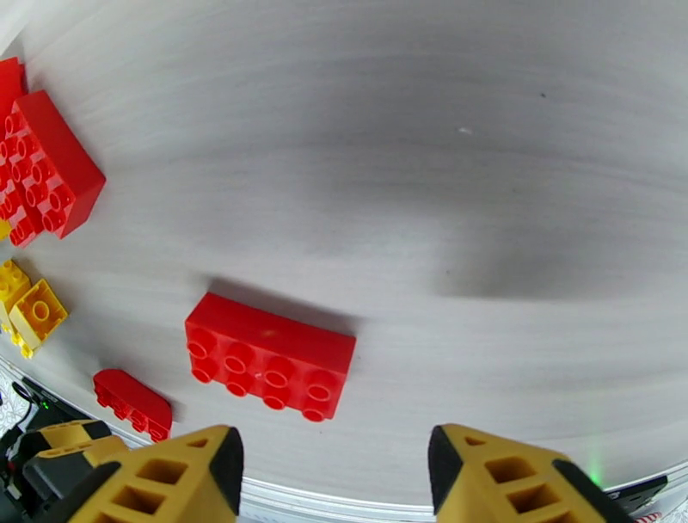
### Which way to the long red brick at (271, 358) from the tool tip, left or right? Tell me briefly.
The long red brick at (271, 358) is positioned to the gripper's left.

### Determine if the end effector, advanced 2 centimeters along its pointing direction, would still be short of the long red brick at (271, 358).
yep

